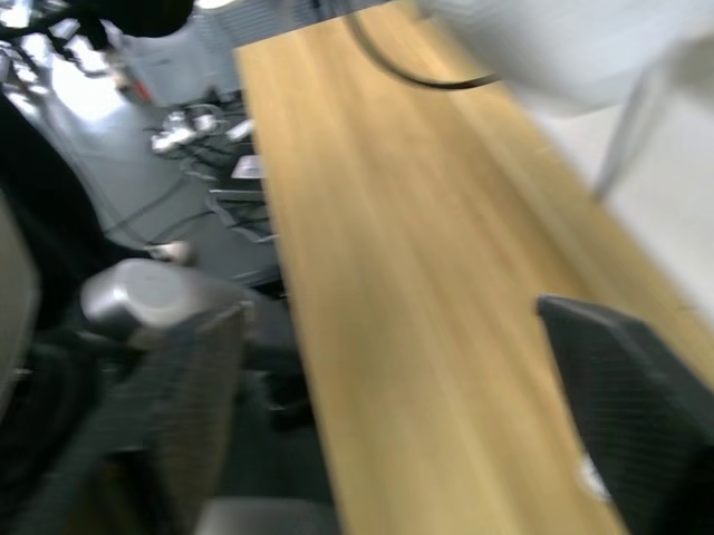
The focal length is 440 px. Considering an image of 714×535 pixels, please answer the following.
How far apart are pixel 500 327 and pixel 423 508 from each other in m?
0.14

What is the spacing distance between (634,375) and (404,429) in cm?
25.3

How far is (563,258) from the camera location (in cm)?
35.8

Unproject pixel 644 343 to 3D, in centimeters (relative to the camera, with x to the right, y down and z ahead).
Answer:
(4.7, 1.3, 7.1)

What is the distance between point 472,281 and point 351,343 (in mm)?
111

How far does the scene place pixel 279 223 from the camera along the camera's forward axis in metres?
0.42

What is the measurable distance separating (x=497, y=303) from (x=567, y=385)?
0.26 metres

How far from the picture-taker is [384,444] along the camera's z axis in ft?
0.98

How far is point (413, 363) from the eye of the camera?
32.6 centimetres

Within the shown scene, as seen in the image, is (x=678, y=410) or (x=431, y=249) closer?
(x=678, y=410)

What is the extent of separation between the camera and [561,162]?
415mm

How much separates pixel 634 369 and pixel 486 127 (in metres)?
0.42

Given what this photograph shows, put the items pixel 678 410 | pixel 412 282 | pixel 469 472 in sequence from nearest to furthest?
pixel 678 410
pixel 469 472
pixel 412 282

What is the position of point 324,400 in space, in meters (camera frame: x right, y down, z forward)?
(-0.025, 0.099, 0.319)

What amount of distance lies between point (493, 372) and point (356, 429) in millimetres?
107

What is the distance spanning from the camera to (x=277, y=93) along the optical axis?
1.760 ft

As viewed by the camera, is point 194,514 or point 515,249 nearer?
point 194,514

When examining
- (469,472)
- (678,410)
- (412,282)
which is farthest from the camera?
(412,282)

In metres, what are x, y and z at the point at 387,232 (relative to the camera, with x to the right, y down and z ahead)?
(0.027, -0.029, 0.395)

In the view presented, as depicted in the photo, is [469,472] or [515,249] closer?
[469,472]

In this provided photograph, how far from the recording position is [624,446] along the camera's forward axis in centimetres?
7.1

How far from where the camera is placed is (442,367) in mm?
322

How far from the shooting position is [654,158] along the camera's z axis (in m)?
0.32
